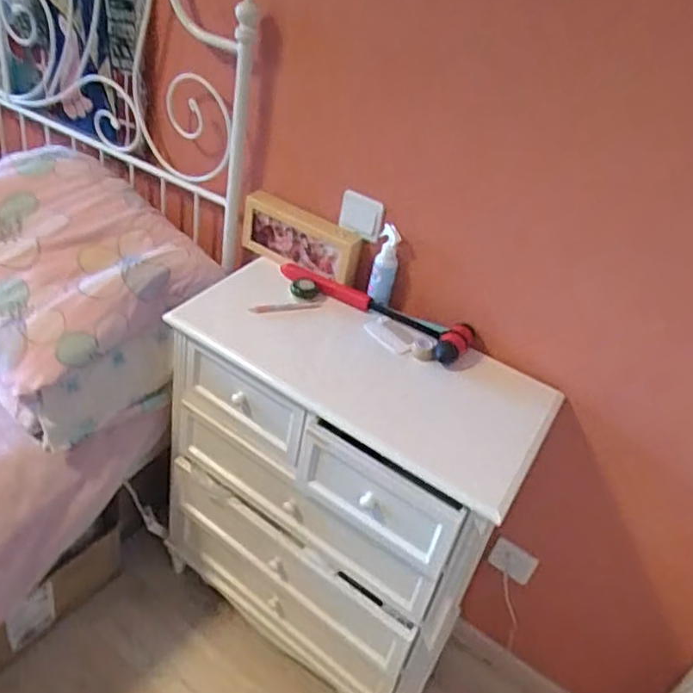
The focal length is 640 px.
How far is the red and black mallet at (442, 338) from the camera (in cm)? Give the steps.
Opposite edges: (282, 274), (475, 342)
Actual span ≈ 38.4 cm
Apparent span = √((475 − 282)² + (342 − 274)²) = 205 px
Depth = focal length × actual span ÷ apparent span = 640 × 38.4 ÷ 205 = 119.9 cm
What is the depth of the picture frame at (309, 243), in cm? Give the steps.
Opposite edges: (243, 216), (358, 263)
Actual span ≈ 25.0 cm
Apparent span = √((358 − 243)² + (263 − 216)²) = 124 px
Depth = focal length × actual span ÷ apparent span = 640 × 25.0 ÷ 124 = 129.0 cm
